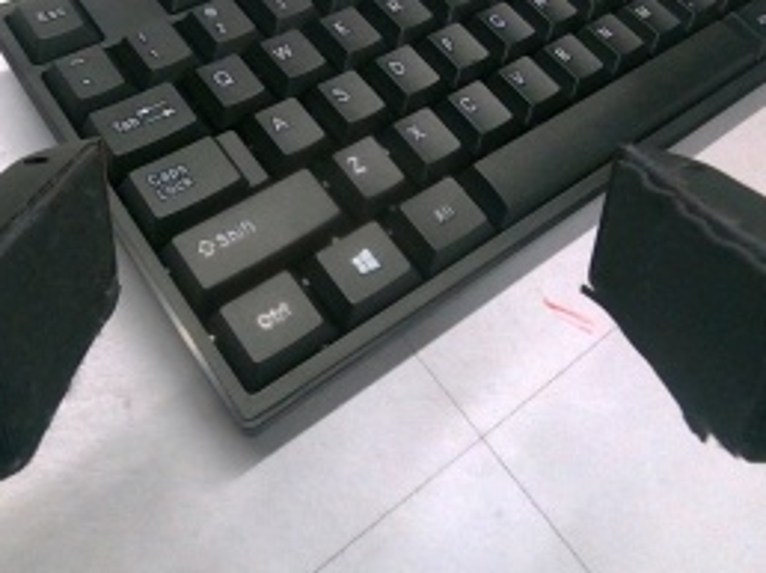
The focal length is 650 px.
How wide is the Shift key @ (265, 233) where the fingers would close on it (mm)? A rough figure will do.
It's about 17 millimetres across.
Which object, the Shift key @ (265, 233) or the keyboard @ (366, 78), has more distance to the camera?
The keyboard.
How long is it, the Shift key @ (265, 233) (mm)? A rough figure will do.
Best guess, 38 millimetres.
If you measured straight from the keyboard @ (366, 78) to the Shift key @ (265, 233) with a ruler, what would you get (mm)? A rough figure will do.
Around 57 millimetres, point to point.
